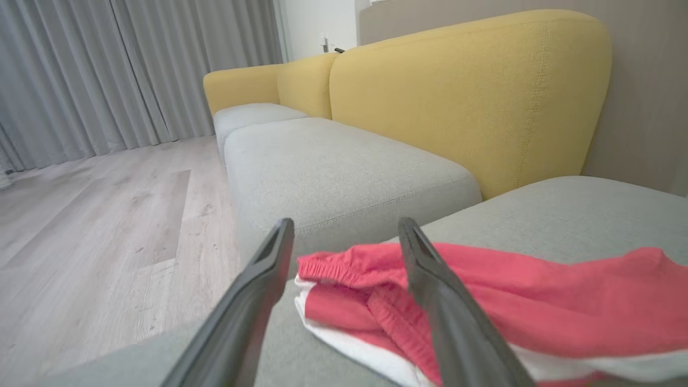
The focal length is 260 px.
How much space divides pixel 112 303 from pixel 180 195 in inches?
32.82

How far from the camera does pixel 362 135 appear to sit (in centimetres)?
95.0

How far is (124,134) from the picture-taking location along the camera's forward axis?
107.29 inches

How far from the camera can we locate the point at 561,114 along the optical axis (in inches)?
22.35

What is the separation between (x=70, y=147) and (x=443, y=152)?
3.607m

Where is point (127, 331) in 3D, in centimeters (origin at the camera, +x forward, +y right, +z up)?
(69.4, -59.6, -34.7)

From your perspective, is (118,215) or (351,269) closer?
(351,269)

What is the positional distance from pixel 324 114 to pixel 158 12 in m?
2.412

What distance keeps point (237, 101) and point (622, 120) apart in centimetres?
260.2

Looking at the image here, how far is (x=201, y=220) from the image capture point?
1224 millimetres

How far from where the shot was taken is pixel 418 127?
2.814ft

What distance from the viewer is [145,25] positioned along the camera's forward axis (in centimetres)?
248.9

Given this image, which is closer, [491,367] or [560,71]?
[491,367]

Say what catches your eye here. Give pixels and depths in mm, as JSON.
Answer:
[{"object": "yellow sofa backrest", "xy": [467, 97], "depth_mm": 665}, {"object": "wooden floor", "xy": [107, 215], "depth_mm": 1351}, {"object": "garment", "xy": [537, 301], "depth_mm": 165}]

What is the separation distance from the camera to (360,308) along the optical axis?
0.700 feet

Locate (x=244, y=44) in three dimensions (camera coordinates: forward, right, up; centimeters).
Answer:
(292.6, -113.8, 182.3)

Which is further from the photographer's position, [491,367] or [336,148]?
[336,148]

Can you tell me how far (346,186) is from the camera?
0.564m
